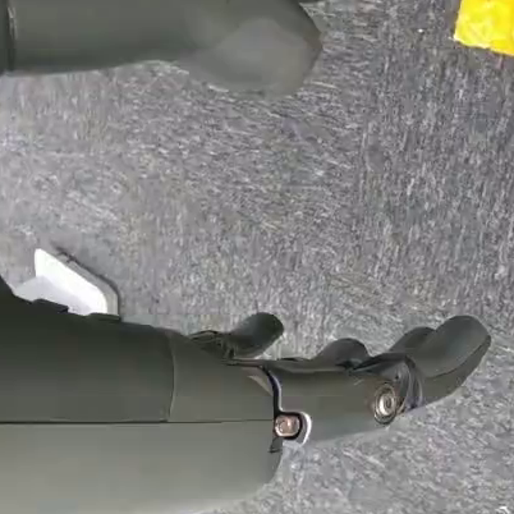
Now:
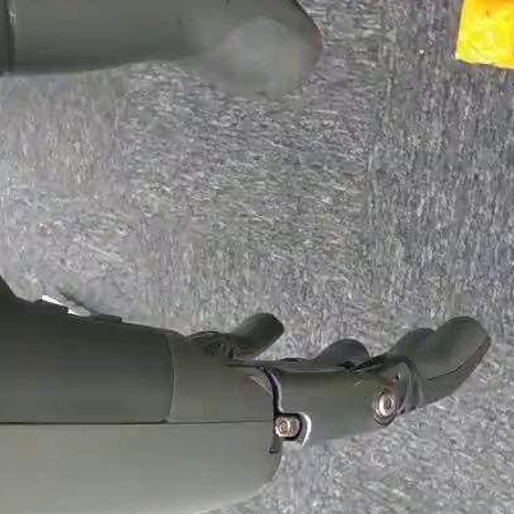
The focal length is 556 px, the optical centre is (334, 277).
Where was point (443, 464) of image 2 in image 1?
[417, 436]
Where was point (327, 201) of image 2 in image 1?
[320, 174]
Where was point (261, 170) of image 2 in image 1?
[257, 139]
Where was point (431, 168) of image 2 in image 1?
[423, 148]
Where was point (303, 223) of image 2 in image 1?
[296, 194]
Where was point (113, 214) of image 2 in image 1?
[108, 172]
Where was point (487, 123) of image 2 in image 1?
[481, 107]
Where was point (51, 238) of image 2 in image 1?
[46, 192]
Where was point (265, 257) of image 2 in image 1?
[256, 225]
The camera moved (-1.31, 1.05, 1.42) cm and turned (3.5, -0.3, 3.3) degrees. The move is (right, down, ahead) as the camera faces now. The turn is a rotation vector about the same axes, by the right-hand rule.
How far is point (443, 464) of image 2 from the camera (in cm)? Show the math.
Same point in image 1: (417, 436)
Lens distortion: small
With the camera's turn undone = (417, 436) rotated by (-3.5, 0.3, -3.3) degrees = (432, 468)
Parallax in x = 432 - 443 = -11 px
Pixels from centre = 432 - 334 = 98 px
Depth = (focal length × move right - pixels from centre × move ahead) / parallax = (556 × (-1.31) - 98 × 1.42) / (-11) = (-728.36 - 139.16) / (-11) = -867.52 / (-11) = 78.9 cm
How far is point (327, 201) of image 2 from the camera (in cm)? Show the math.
Same point in image 1: (320, 174)
Lens distortion: small
With the camera's turn undone = (320, 174) rotated by (-3.5, 0.3, -3.3) degrees = (318, 210)
Parallax in x = 318 - 327 = -9 px, too small to triangulate
Depth by eye ≈ 76.3 cm
